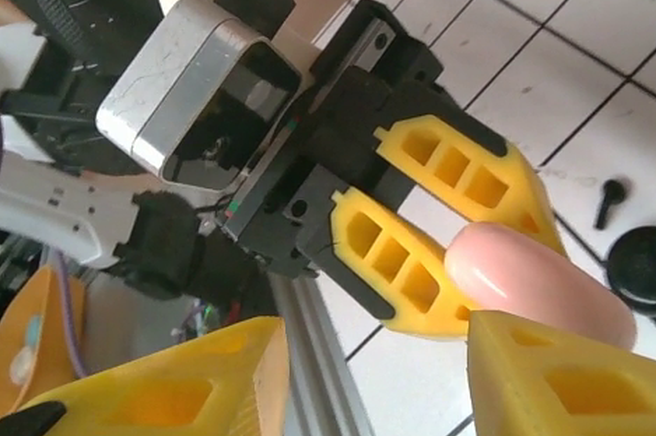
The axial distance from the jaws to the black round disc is 16.5 centimeters.
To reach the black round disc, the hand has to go right.
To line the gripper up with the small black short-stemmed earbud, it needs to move 14.9 centimeters right.
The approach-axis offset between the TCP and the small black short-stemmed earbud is 21.9 centimeters.
